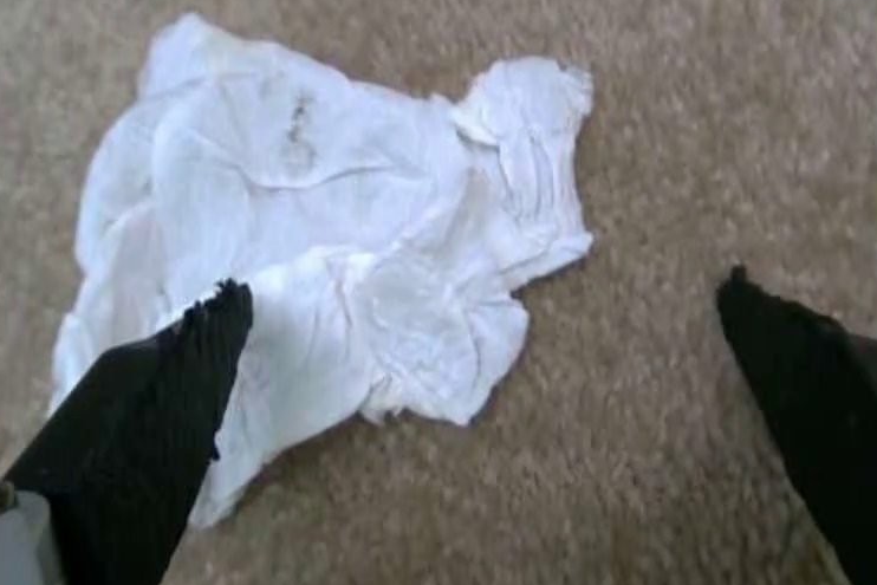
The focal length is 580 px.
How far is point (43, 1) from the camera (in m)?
0.180
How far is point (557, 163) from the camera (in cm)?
12.5
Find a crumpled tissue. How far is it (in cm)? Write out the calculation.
Position in the image: (346, 247)
Opposite edges: (75, 255), (528, 312)
Apparent size = sqrt((528 - 75)^2 + (312 - 255)^2) = 457 px
Real size ≈ 10.7 cm
Distance = focal length * real size / apparent size = 580 * 10.7 / 457 = 13.6 cm
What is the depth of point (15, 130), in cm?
16.6
